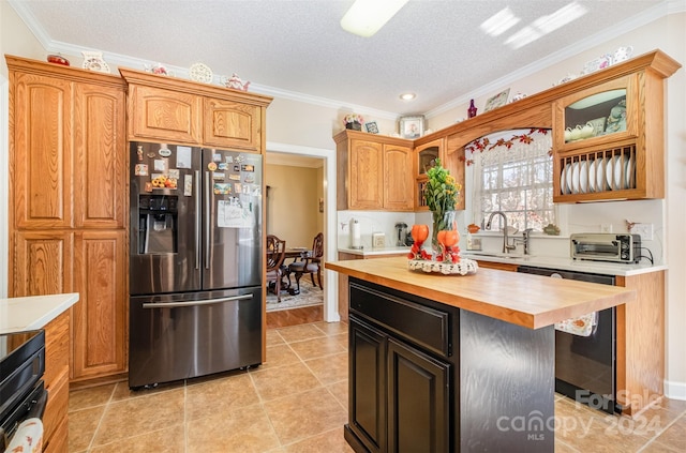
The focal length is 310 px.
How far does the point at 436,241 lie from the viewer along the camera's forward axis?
4.98 ft

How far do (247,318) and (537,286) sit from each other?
85.6 inches

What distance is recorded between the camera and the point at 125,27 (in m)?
2.45

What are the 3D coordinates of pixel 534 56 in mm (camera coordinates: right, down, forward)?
(1830, -1630, 2941)

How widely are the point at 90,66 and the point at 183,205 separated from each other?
1272 mm

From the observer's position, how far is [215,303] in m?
2.46

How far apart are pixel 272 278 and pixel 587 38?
16.0ft

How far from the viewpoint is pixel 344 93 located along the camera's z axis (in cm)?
373

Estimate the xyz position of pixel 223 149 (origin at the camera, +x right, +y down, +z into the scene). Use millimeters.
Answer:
(-992, -641, 2553)

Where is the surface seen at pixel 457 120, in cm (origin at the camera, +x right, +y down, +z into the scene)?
(145, -135, 390)

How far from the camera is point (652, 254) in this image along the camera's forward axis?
2.28 meters

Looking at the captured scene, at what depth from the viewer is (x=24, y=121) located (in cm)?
213

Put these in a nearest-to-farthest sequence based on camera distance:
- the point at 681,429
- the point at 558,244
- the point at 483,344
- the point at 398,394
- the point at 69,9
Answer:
the point at 483,344, the point at 398,394, the point at 681,429, the point at 69,9, the point at 558,244

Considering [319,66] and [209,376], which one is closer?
[209,376]

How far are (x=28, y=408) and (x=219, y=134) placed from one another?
208 cm

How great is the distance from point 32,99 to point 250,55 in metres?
1.65

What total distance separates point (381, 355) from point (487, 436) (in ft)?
1.67

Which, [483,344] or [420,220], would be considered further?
[420,220]

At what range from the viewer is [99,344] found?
2340 mm

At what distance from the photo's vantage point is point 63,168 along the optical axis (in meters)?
2.24

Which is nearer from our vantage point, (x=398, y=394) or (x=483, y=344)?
(x=483, y=344)

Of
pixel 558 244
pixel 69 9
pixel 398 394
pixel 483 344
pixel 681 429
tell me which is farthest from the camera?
pixel 558 244

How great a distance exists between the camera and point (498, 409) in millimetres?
1160
